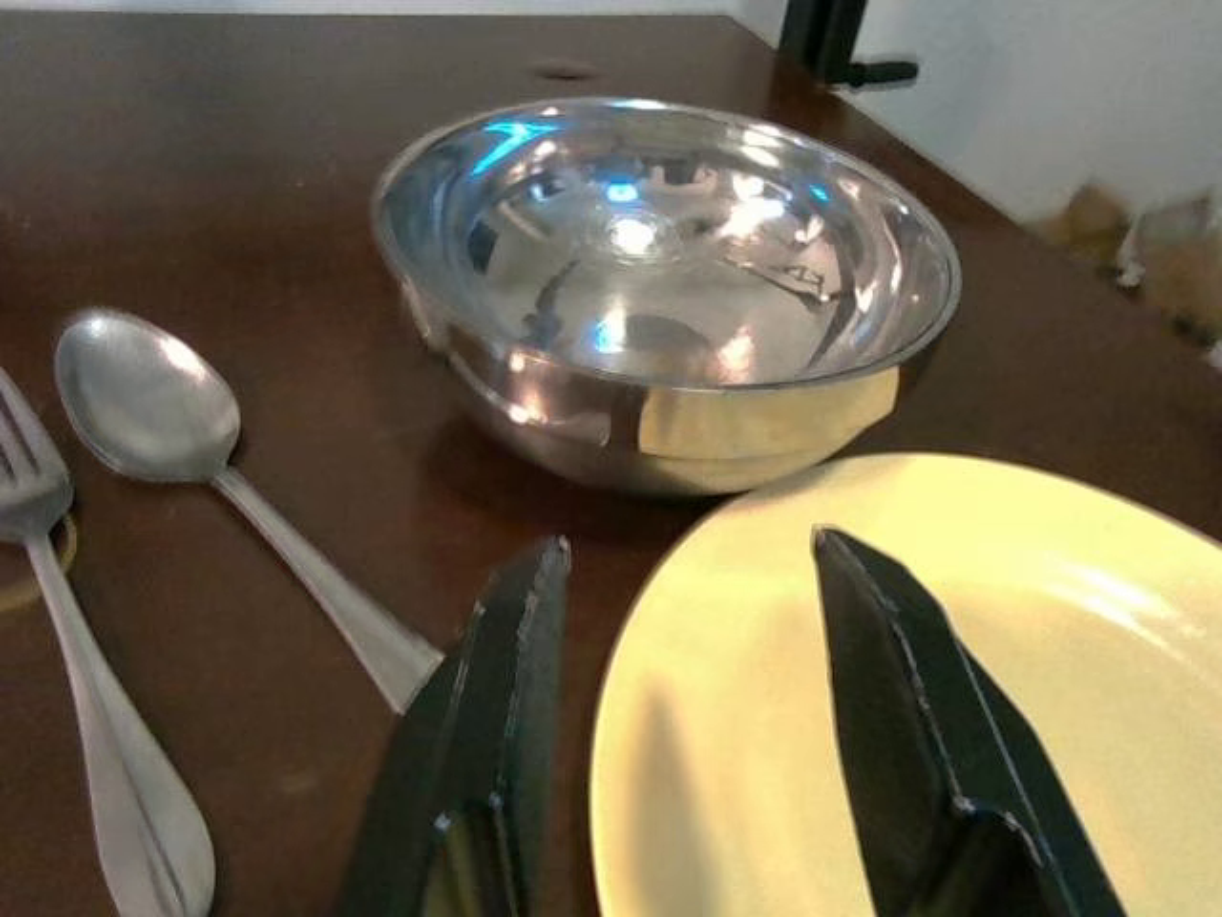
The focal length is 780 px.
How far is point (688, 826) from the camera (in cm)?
15.3
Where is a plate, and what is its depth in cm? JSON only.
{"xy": [1083, 597], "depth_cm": 21.9}
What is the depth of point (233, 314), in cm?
27.3
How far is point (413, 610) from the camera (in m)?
0.195
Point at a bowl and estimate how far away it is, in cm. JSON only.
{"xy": [673, 297], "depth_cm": 26.6}
